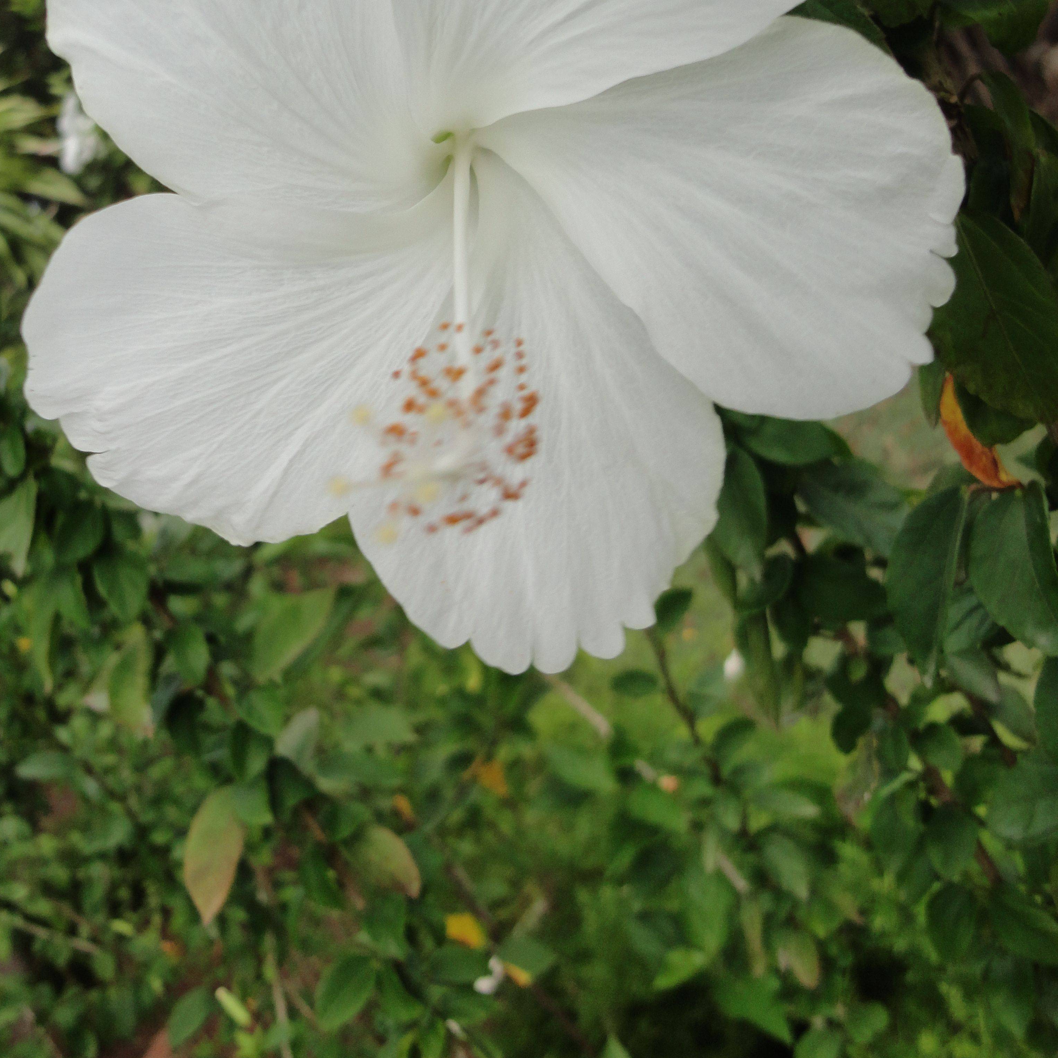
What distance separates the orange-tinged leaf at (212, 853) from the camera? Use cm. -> About 33.3 cm.
